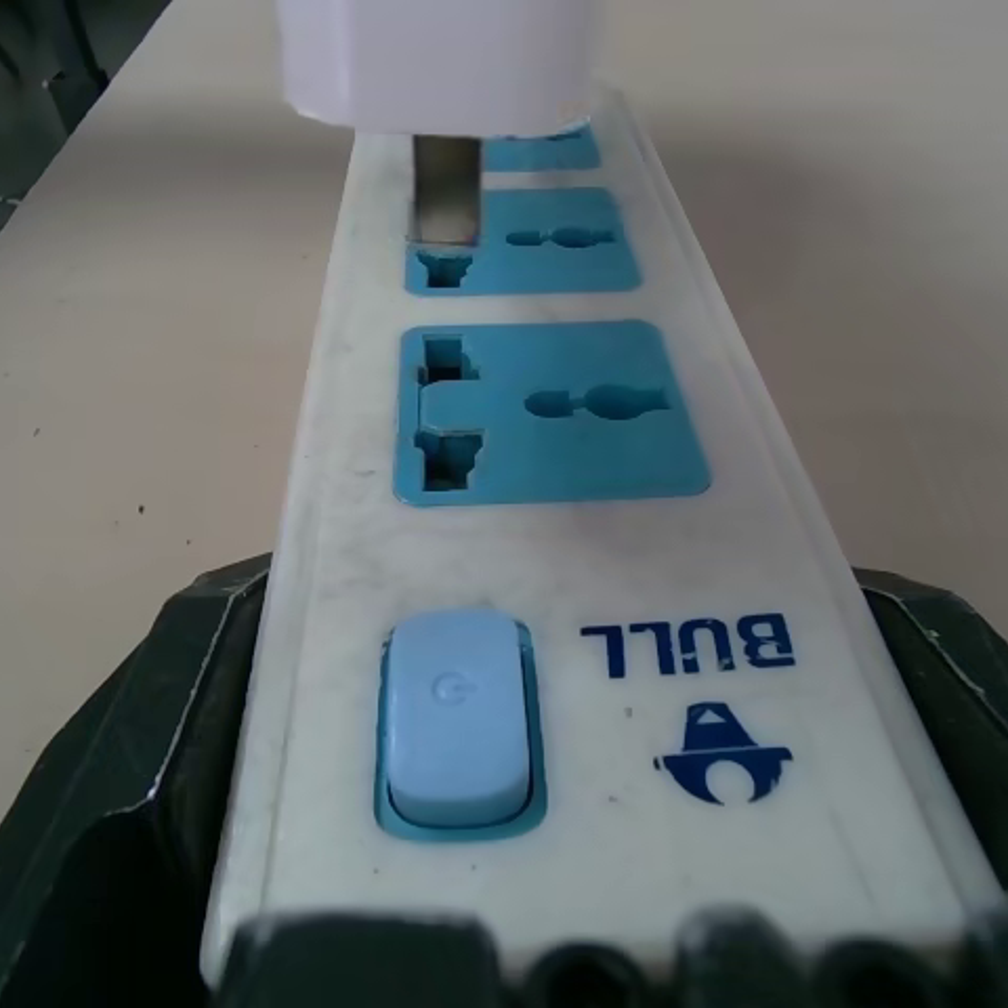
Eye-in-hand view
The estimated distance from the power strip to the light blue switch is 0.02 m.
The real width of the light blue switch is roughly 0.01 m.
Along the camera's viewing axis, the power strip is 0.08 m out.
